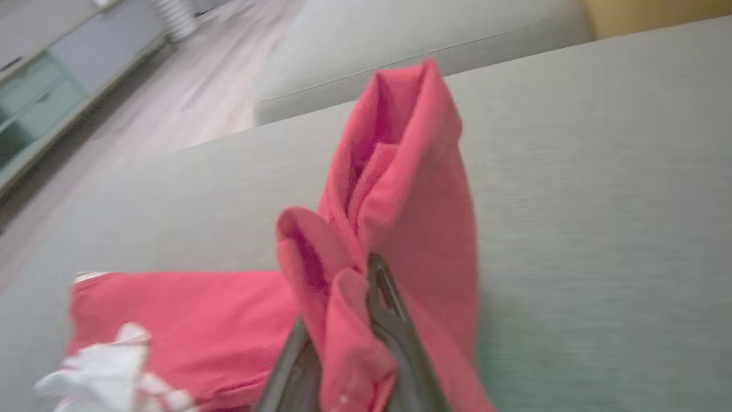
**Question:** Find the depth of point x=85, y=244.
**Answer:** The camera sees point x=85, y=244 at a depth of 400 millimeters.

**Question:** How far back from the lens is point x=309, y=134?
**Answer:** Point x=309, y=134 has a depth from the camera of 385 millimeters.

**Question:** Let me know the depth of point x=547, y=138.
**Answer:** In this image, the depth of point x=547, y=138 is roughly 257 millimeters.

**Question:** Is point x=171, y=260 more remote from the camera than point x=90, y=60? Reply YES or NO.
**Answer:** NO.

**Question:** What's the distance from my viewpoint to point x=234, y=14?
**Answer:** The camera sees point x=234, y=14 at a depth of 3024 millimeters.

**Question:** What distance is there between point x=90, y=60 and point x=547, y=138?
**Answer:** A string stretched from point x=90, y=60 to point x=547, y=138 would measure 2768 millimeters.

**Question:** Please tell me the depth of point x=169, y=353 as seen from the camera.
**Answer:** Point x=169, y=353 appears at a camera distance of 211 millimeters.

